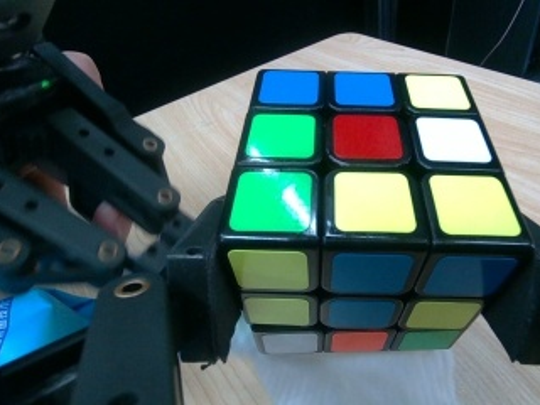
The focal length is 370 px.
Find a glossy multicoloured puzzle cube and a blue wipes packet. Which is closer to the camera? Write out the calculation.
Glossy multicoloured puzzle cube: pixel (375, 238), depth ≈ 5.9 cm
Blue wipes packet: pixel (22, 323), depth ≈ 14.4 cm
Depths: 5.9 < 14.4
Closer to the camera: glossy multicoloured puzzle cube
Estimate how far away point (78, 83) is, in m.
0.12
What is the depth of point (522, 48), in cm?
130.3
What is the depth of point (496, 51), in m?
1.33
